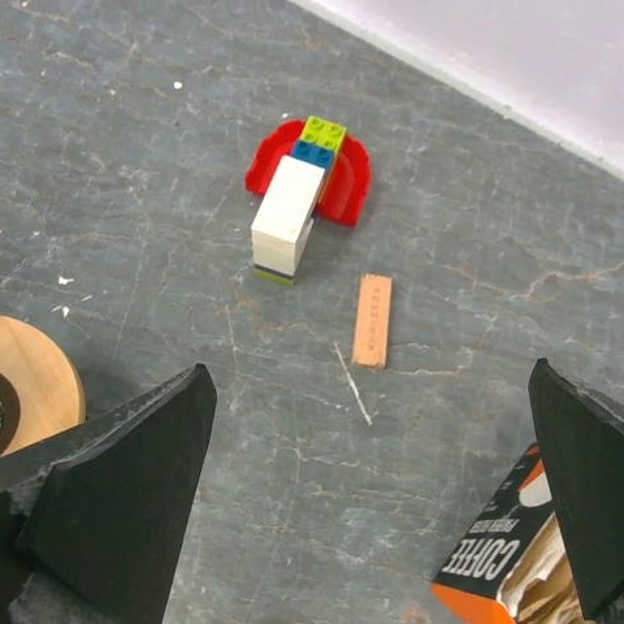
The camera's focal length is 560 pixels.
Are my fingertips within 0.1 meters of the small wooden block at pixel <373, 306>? no
